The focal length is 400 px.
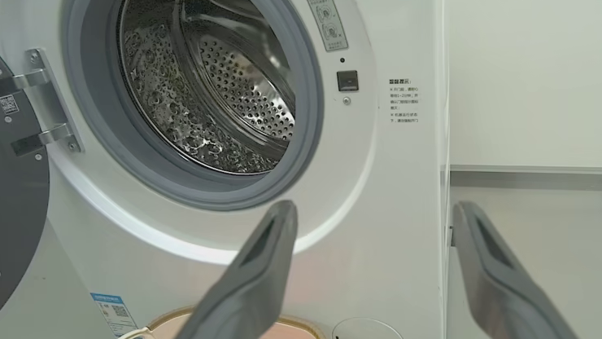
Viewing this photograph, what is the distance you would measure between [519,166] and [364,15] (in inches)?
29.58

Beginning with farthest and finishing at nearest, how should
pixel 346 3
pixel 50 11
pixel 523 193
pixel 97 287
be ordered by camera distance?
pixel 523 193
pixel 97 287
pixel 50 11
pixel 346 3

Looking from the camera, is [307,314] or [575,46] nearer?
[307,314]

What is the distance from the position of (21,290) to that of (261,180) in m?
0.759

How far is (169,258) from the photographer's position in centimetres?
56.1

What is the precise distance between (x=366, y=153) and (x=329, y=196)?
0.072m

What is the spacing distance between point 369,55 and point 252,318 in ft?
1.068

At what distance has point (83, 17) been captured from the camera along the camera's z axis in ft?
1.489

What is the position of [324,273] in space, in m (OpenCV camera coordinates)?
(0.029, 0.126, 0.489)

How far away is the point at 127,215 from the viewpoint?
0.568m

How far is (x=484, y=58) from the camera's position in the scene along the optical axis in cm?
82.4

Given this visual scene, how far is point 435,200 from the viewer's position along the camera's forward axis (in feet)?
1.306

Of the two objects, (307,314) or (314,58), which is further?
(307,314)

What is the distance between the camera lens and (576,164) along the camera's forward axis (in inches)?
33.80

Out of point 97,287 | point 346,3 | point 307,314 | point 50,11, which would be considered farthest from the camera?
point 97,287

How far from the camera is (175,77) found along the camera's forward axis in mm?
771

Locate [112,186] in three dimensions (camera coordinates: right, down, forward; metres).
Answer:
(-0.242, 0.022, 0.557)

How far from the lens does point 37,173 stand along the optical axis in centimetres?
49.9

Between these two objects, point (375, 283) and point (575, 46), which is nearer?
point (375, 283)

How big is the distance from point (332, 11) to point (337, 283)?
309mm

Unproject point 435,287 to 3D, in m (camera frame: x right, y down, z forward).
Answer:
(0.156, 0.137, 0.448)

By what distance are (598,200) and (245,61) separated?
849mm

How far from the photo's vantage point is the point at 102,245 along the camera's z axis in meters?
0.592
